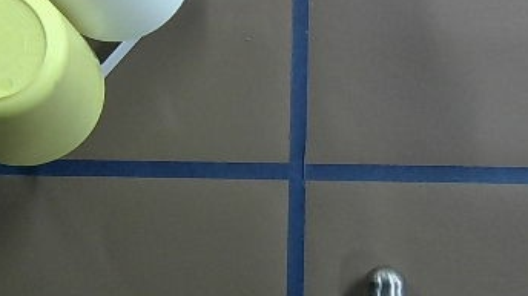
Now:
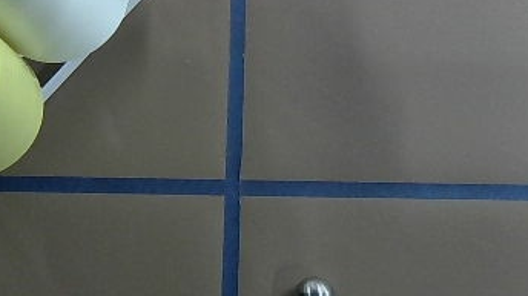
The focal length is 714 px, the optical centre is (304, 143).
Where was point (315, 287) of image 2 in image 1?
[386, 276]
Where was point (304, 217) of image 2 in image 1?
[373, 202]
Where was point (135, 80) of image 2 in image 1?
[194, 59]
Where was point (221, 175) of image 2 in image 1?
[285, 158]
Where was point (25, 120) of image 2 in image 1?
[88, 102]
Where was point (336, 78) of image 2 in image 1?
[406, 56]
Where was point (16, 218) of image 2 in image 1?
[72, 204]
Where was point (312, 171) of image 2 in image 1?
[380, 154]
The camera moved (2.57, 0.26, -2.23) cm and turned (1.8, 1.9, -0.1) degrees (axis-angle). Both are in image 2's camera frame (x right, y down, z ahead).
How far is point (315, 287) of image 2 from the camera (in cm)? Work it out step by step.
Same point in image 1: (386, 276)
Lens distortion: small
Without the rotation = (386, 276) rotated by (-1.8, -1.9, 0.1) degrees = (362, 299)
Disparity in x = 362 - 315 = 47 px
Pixels from centre = 362 - 304 = 58 px
Depth = (focal length * move right - pixels from centre * move ahead) / disparity = (714 * 2.57 - 58 * (-2.23)) / 47 = (1834.98 - (-129.34)) / 47 = 1964.32 / 47 = 41.8 cm
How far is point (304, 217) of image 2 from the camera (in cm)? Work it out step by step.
Same point in image 1: (373, 202)
Lens distortion: small
Without the rotation = (373, 202) rotated by (-1.8, -1.9, 0.1) degrees = (349, 225)
Disparity in x = 349 - 304 = 45 px
Pixels from centre = 349 - 304 = 45 px
Depth = (focal length * move right - pixels from centre * move ahead) / disparity = (714 * 2.57 - 45 * (-2.23)) / 45 = (1834.98 - (-100.35)) / 45 = 1935.33 / 45 = 43.0 cm
